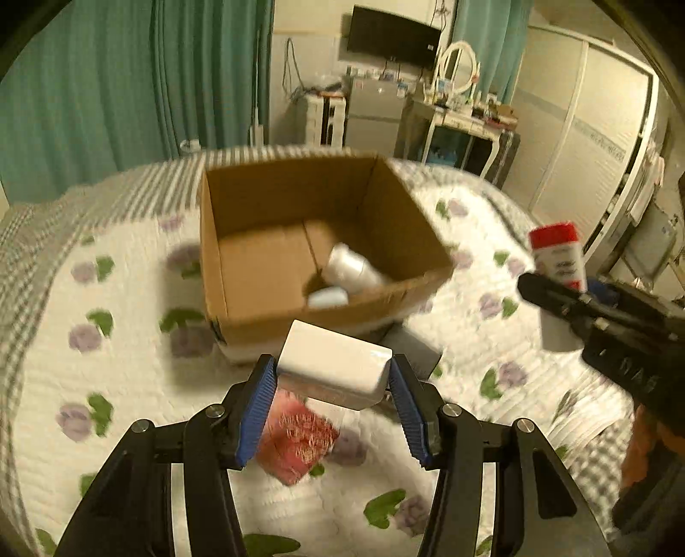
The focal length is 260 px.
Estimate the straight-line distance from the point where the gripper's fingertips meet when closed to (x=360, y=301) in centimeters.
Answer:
6.7

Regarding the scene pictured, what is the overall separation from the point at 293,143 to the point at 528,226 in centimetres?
194.8

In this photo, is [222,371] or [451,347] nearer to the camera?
[222,371]

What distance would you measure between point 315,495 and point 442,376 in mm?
187

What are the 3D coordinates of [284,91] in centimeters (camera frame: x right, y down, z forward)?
(-35.6, -151.6, 152.8)

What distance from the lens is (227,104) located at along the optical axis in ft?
5.013

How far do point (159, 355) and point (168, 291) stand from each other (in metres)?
0.082

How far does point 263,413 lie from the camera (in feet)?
0.288

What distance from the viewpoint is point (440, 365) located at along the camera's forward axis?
280mm

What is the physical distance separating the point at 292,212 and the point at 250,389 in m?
0.287

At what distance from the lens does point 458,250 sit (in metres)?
0.374

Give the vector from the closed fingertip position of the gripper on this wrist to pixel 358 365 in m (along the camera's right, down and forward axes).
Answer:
(0.012, -0.004, -0.020)

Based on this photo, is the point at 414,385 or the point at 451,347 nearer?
the point at 414,385

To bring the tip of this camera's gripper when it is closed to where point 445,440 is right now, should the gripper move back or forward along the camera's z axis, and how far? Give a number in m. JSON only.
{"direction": "back", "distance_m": 0.065}

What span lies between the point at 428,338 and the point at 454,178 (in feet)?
1.423

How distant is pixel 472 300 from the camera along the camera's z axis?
32.6 centimetres

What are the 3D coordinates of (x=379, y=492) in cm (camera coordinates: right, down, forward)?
(4.2, 17.4, 18.0)

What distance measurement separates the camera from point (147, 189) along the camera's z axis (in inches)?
14.55

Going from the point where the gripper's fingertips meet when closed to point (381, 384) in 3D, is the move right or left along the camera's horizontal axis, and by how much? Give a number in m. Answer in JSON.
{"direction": "right", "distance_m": 0.022}

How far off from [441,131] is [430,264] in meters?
2.211

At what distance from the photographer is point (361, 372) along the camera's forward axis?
0.356 feet

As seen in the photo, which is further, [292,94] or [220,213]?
[292,94]

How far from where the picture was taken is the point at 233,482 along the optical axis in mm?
164

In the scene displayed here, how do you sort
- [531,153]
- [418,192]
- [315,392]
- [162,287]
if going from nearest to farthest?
[315,392] → [162,287] → [418,192] → [531,153]

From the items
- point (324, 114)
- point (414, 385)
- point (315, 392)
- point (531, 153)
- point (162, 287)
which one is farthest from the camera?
point (531, 153)

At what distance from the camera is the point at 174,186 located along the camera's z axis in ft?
1.229

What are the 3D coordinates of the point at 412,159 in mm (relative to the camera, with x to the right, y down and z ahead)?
(700, -1160, 2007)
